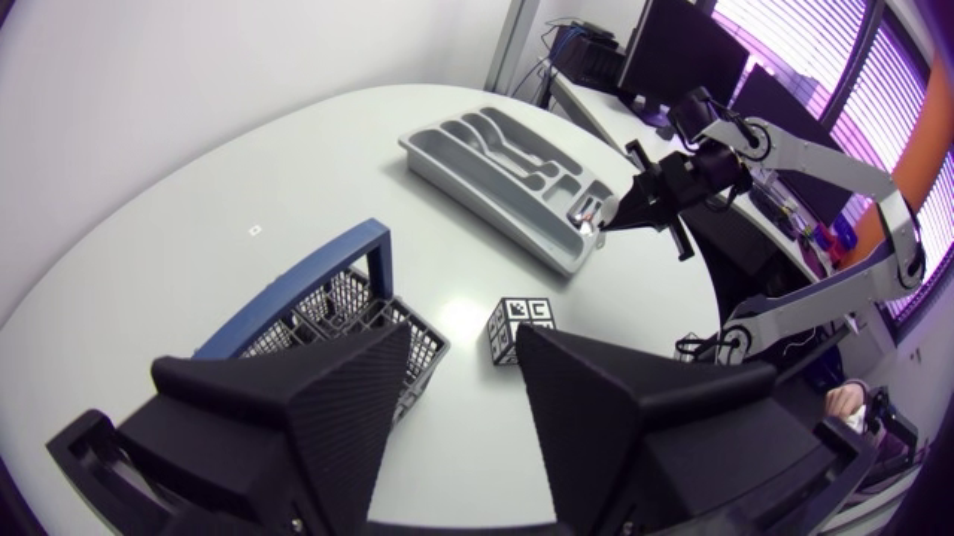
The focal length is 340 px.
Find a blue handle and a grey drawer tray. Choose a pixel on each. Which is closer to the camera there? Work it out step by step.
Blue handle: pixel (365, 240), depth ≈ 19.5 cm
Grey drawer tray: pixel (474, 166), depth ≈ 58.1 cm
Depths: 19.5 < 58.1
Closer to the camera: blue handle
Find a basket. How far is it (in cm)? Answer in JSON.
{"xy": [325, 302], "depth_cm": 26.1}
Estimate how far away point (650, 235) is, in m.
0.636
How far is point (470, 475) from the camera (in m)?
0.289
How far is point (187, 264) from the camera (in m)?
0.357
